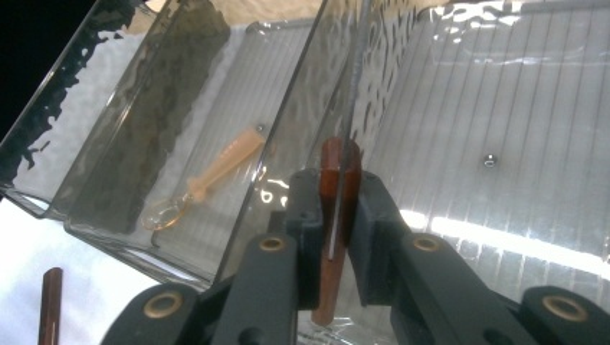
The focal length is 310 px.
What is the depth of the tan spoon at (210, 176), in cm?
28.3
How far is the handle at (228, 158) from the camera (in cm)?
27.9
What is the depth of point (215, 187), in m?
0.276
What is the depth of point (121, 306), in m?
0.274
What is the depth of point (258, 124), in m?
0.284
